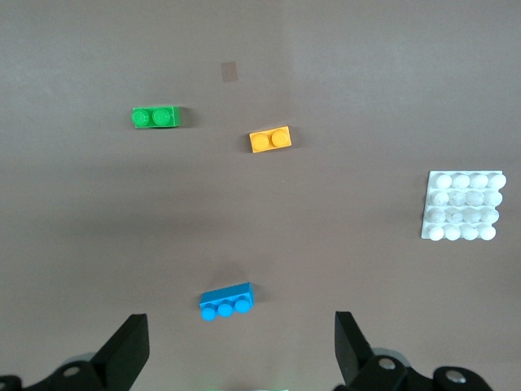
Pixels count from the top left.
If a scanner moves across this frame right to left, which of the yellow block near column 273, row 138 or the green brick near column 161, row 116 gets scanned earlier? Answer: The yellow block
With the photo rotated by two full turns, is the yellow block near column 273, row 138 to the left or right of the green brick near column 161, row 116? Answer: Right
